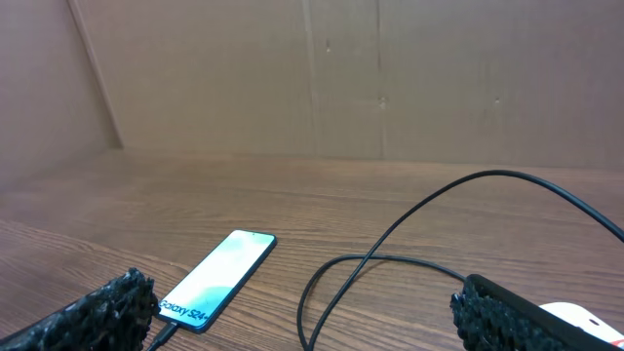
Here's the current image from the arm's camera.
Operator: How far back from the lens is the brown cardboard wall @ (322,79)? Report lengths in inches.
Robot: 25.0 inches
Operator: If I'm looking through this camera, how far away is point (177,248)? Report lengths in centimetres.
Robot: 45.9 centimetres
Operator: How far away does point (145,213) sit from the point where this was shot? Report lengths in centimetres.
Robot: 57.7 centimetres
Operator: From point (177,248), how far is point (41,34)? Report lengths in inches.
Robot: 32.0 inches
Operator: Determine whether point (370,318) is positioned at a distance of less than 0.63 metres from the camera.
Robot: Yes
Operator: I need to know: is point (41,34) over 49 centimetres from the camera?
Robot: Yes
